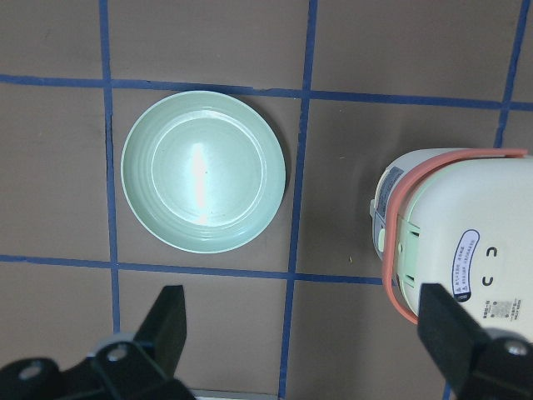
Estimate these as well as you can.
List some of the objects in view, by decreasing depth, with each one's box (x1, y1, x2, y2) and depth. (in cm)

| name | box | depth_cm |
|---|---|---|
| light green plate | [121, 92, 286, 253] | 48.8 |
| white plastic container | [371, 149, 533, 341] | 31.0 |

